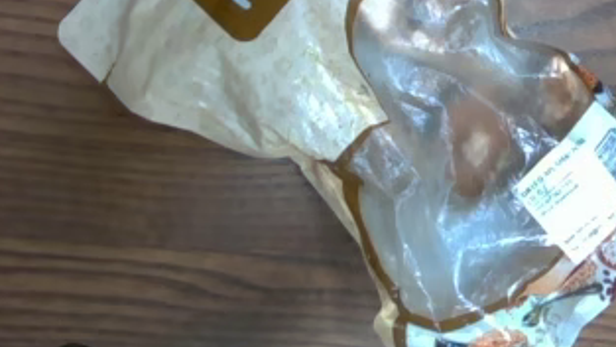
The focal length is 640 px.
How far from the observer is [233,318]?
0.261 meters

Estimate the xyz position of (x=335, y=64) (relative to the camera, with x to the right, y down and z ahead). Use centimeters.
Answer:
(0.9, -3.5, 20.5)

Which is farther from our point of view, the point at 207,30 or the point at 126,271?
the point at 126,271

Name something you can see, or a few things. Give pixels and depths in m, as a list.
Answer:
- brown snack bag (392, 97): 0.222 m

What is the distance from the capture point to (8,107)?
25.2cm

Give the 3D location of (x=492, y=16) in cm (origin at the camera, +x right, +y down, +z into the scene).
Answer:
(6.8, -5.8, 22.7)

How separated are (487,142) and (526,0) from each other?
0.068 meters

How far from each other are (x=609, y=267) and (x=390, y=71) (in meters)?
0.109

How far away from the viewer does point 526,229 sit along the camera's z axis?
0.727 feet

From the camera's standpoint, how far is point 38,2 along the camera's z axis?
0.249 meters

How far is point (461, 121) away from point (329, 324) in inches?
3.87

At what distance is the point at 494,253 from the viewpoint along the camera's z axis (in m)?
0.222

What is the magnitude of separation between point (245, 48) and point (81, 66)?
0.257 ft

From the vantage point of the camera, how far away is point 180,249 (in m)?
0.258

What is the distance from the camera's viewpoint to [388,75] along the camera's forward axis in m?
0.223

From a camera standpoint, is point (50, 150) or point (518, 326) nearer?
point (518, 326)

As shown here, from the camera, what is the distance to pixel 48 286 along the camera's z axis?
0.850ft

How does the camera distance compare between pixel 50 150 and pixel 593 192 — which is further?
pixel 50 150
